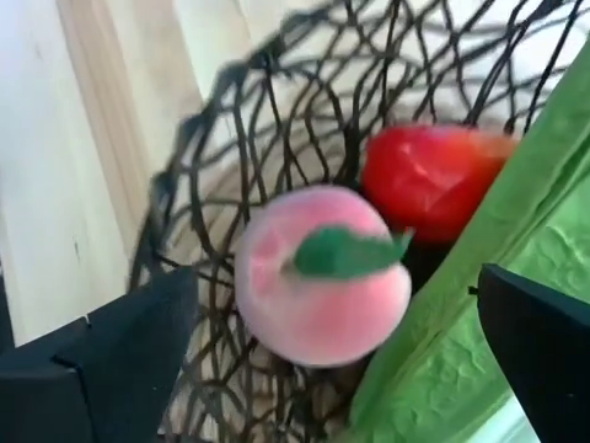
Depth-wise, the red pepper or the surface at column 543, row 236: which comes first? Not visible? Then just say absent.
The surface at column 543, row 236 is nearer.
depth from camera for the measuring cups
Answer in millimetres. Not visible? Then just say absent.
absent
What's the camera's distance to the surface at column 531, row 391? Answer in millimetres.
Roughly 83 millimeters.
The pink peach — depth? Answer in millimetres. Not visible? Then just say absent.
I'd estimate 152 millimeters.
